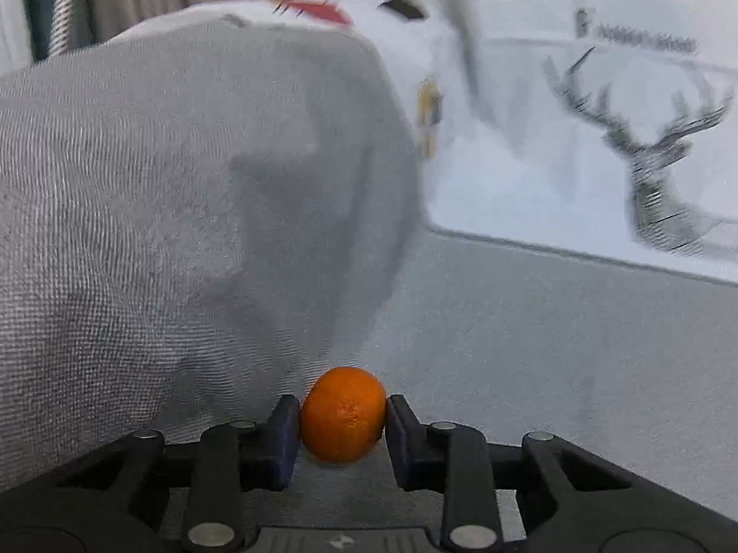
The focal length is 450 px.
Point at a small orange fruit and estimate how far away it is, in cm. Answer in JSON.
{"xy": [343, 412], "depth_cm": 14.0}
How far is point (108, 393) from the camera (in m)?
0.096
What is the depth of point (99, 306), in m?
0.093
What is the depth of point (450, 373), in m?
0.216
